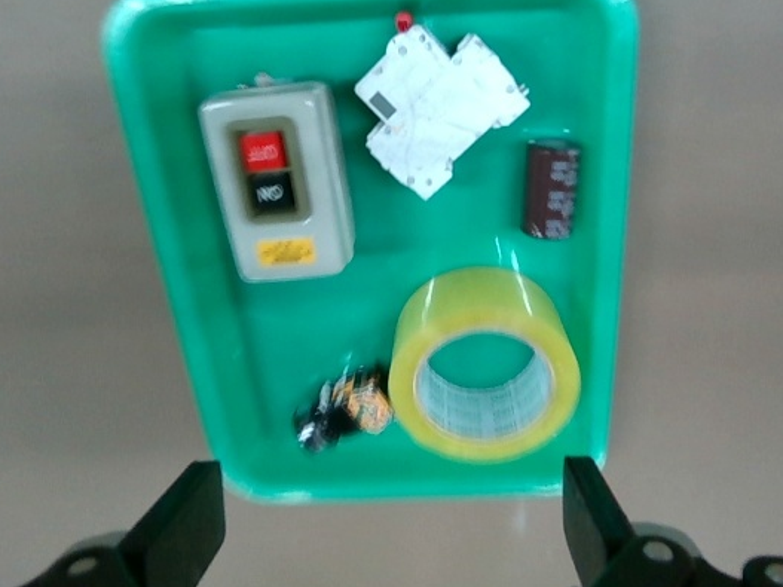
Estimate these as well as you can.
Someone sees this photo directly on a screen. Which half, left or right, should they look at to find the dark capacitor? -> Right
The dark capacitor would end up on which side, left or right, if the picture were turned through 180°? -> Left
